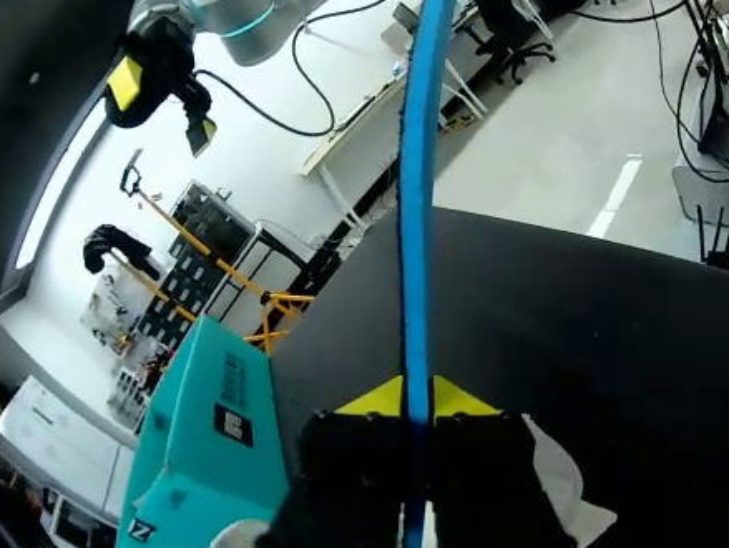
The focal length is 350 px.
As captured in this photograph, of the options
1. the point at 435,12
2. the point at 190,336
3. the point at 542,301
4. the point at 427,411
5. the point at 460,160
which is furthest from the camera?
the point at 460,160

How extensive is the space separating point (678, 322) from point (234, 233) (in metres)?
2.699

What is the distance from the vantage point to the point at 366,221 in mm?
3147

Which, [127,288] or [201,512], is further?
[127,288]

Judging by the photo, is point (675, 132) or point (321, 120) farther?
point (321, 120)

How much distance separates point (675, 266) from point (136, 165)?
102.48 inches

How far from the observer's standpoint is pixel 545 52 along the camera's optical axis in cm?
223.6

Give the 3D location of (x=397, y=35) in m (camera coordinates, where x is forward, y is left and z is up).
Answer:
(2.724, -0.241, 2.224)

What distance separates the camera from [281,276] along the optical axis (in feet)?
10.499

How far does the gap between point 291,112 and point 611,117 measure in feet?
7.994

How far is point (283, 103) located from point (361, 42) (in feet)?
3.063

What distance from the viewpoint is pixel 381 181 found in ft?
10.654

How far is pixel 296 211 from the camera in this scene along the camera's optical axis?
3.013 m

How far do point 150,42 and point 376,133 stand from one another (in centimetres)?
307.2

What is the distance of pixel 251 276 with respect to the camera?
10.150 ft

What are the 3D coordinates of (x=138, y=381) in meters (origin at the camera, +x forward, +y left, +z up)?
(2.877, 2.309, -1.088)

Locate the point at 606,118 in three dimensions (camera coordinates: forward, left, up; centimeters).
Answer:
(138.1, -125.3, 81.7)

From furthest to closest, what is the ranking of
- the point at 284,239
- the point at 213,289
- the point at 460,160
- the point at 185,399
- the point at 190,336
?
the point at 284,239, the point at 213,289, the point at 460,160, the point at 190,336, the point at 185,399

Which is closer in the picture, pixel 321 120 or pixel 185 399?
pixel 185 399

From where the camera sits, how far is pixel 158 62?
10.17 inches

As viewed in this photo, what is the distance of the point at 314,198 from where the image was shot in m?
3.030

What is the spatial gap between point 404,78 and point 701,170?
2322 millimetres

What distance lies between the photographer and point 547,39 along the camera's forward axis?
97.81 inches
